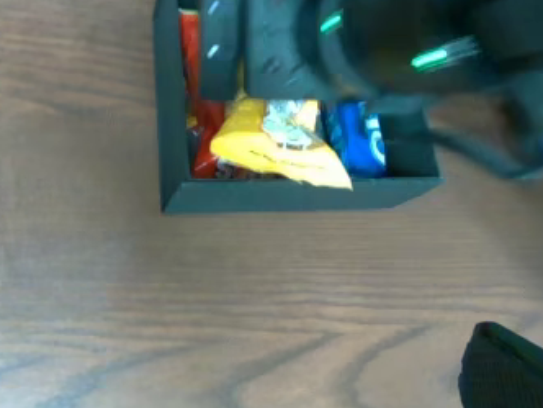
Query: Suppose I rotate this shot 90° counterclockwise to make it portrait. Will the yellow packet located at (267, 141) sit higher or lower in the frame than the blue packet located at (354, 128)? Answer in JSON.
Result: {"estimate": "lower"}
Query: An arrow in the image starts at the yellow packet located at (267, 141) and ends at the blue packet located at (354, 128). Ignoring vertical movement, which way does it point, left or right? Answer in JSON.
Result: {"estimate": "right"}
